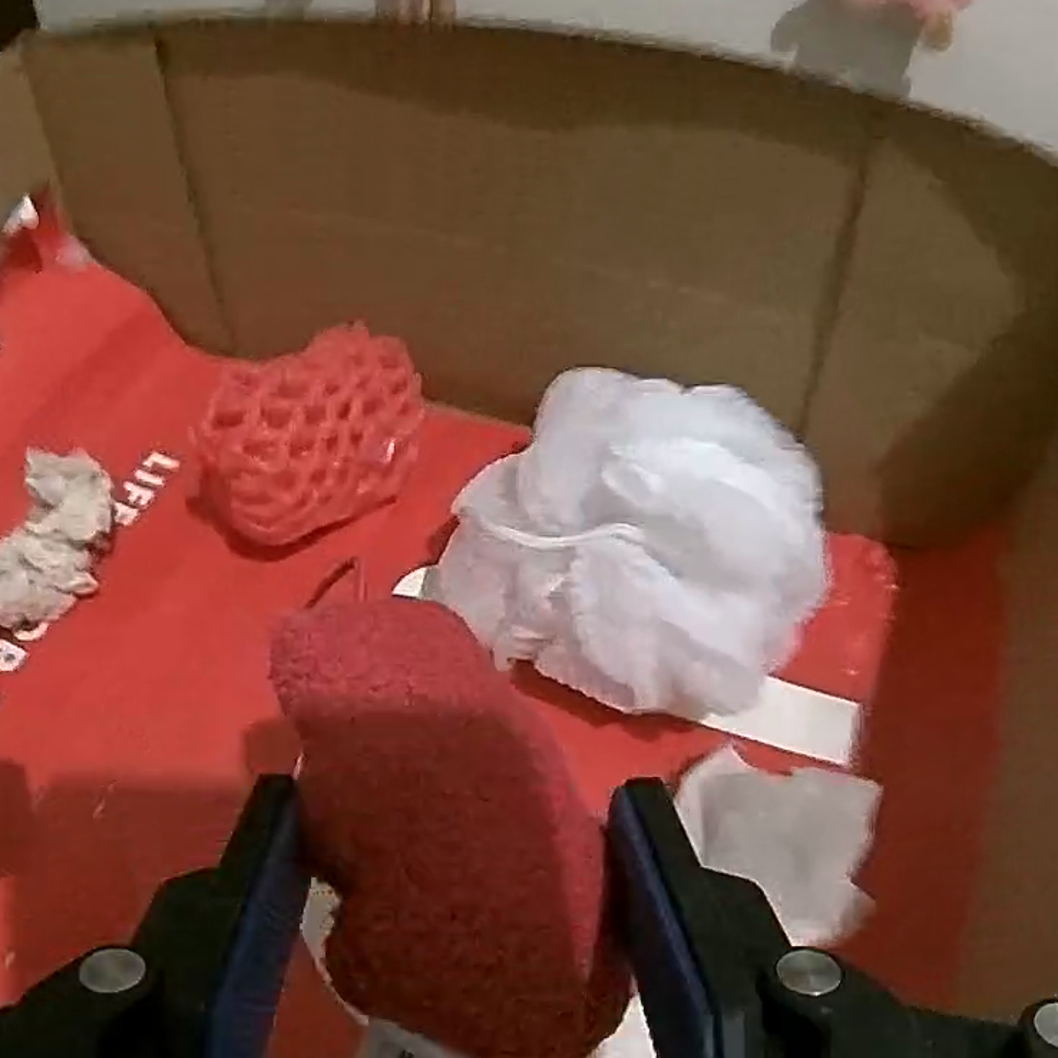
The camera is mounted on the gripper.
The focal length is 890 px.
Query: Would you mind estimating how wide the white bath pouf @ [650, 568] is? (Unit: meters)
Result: 0.094 m
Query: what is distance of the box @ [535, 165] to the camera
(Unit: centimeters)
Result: 22.0 cm
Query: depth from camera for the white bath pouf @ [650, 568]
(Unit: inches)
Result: 7.7 in
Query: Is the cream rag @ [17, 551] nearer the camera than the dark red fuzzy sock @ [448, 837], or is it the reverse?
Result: The dark red fuzzy sock
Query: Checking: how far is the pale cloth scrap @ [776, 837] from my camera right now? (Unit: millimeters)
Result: 192 mm
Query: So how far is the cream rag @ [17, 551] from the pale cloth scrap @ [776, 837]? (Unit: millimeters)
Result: 224 mm
